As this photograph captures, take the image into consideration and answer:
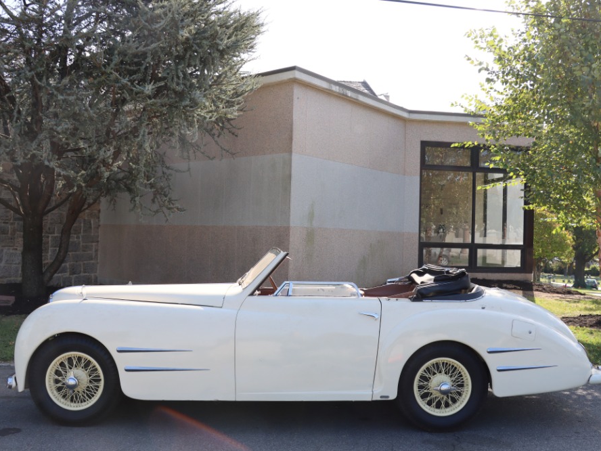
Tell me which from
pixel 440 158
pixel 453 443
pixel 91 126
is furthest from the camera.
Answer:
pixel 440 158

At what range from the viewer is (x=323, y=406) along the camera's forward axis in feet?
17.1

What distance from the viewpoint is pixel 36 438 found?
4198 mm

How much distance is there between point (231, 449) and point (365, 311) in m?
1.45

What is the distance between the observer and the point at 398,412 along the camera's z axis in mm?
5037

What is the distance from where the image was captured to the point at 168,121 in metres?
9.22

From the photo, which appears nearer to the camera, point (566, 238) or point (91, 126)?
point (91, 126)

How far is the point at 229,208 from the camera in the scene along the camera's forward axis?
11.7m

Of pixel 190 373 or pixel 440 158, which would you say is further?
pixel 440 158

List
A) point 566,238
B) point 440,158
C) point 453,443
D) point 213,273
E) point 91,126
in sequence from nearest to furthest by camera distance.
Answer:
point 453,443
point 91,126
point 213,273
point 440,158
point 566,238

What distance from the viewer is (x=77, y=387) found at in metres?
4.40

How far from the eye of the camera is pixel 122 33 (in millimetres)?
9115

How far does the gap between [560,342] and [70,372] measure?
3948 mm

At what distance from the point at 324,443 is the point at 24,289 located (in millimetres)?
8770

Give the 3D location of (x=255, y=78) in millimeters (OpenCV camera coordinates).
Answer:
(-856, -2802, 10655)

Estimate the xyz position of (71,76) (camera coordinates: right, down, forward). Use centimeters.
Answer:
(-357, -233, 875)

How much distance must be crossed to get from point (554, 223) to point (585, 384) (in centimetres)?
1925

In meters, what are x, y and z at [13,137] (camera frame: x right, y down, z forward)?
(-4.41, -1.36, 8.64)

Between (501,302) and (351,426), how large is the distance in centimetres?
164

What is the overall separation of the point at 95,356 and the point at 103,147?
212 inches

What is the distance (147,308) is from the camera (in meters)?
4.56

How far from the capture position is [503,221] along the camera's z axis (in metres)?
15.1
